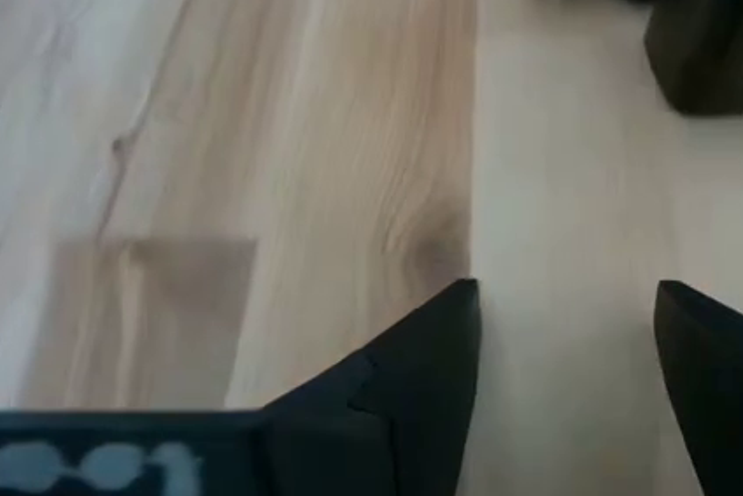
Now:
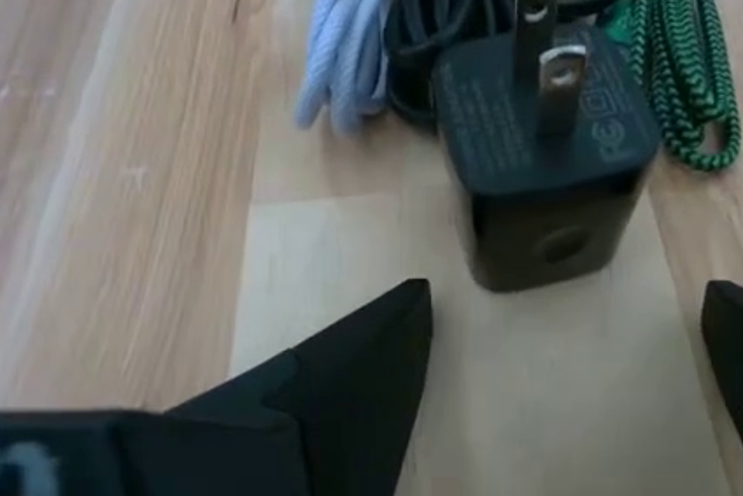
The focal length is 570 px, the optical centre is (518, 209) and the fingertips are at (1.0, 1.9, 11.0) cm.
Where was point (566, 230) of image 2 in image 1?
out of view
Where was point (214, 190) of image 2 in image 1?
[445, 28]
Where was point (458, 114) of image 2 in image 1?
out of view
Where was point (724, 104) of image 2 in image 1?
out of view
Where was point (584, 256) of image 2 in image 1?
out of view
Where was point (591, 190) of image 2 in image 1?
out of view
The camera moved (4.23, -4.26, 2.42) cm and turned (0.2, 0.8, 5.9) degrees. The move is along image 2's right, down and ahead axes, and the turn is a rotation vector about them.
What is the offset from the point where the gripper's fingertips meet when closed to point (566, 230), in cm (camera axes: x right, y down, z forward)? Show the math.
Same point in image 1: out of view, so can't triangulate
Depth: about 10.0 cm
Right of the camera = (x - centre x) * depth / focal length = (566 - 518) * 10.0 / 570 = 0.8 cm
Down from the camera = (y - centre y) * depth / focal length = (230 - 209) * 10.0 / 570 = 0.4 cm
From the fingertips = (right, down, depth) - fingertips = (0.8, 0.4, 10.0) - (1.0, 1.9, 11.0) = (-0.2, -1.5, -1.0) cm
Is that point where the fingertips would close? maybe
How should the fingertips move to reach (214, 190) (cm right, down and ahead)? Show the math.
Same point in image 1: (445, 28)
Lens distortion: small
With the camera's turn undone = (445, 28) rotated by (-0.2, -0.8, -5.9) degrees = (419, 39)
Shift in x = 419 - 214 = 205 px
Pixels from centre = 419 - 518 = -99 px
Depth = (focal length * move right - pixels from centre * move ahead) / shift = (570 * 4.23 - (-99) * 2.42) / 205 = (2411.1 - (-239.58)) / 205 = 2650.68 / 205 = 12.9 cm
Right of the camera = (x - centre x) * depth / focal length = (214 - 518) * 12.9 / 570 = -6.9 cm
Down from the camera = (y - centre y) * depth / focal length = (190 - 209) * 12.9 / 570 = -0.4 cm
From the fingertips = (right, down, depth) - fingertips = (-6.9, -0.4, 12.9) - (1.0, 1.9, 11.0) = (-7.9, -2.3, 1.9) cm
Is that point where the fingertips would close? no
